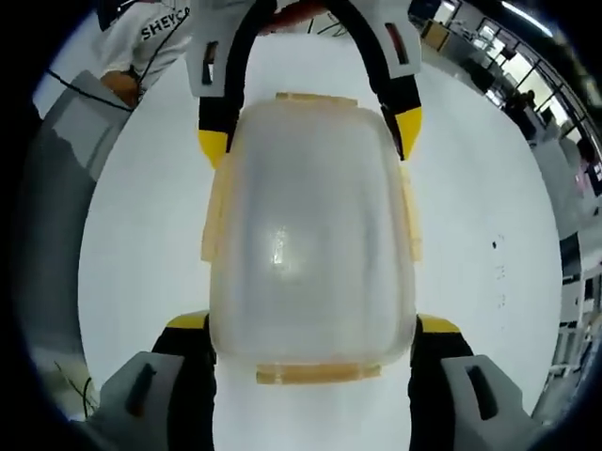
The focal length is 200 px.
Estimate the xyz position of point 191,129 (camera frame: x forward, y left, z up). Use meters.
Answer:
(0.192, 0.143, 0.122)

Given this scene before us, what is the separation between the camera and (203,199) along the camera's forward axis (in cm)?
16.8

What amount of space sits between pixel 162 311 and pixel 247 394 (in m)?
0.11

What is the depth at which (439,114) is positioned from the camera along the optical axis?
0.812 feet

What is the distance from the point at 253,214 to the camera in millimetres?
114

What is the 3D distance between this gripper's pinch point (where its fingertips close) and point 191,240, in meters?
0.13

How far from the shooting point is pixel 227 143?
0.359 feet

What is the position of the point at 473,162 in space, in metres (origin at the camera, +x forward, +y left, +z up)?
(0.225, -0.266, 0.108)

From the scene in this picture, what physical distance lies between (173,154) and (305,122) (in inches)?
6.33

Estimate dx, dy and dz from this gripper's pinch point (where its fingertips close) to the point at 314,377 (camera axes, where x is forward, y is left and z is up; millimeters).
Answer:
(-42, 8, -24)

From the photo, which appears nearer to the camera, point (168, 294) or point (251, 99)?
point (168, 294)

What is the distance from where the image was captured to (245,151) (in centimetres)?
12.2

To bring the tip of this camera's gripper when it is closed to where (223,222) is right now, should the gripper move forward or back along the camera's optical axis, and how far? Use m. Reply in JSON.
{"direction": "back", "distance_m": 0.019}

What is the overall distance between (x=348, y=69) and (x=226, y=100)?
0.28 meters

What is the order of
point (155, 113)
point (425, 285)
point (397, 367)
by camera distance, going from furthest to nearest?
point (155, 113)
point (425, 285)
point (397, 367)

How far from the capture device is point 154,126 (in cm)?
19.2

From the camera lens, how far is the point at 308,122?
131 mm

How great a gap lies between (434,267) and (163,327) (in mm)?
268

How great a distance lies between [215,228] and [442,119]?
1.192 feet

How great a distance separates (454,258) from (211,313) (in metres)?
0.23

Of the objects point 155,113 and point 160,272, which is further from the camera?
point 155,113

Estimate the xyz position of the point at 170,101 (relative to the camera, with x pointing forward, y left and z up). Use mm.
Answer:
(207, 213, 198)

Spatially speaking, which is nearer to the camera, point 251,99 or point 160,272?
point 160,272

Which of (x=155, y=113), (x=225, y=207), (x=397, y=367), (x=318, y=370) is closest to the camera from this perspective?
(x=318, y=370)

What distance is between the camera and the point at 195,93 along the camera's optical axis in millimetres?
78

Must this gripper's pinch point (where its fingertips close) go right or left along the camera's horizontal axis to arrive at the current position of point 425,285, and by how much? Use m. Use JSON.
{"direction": "right", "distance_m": 0.103}

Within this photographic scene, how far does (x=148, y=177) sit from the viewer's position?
6.70 inches
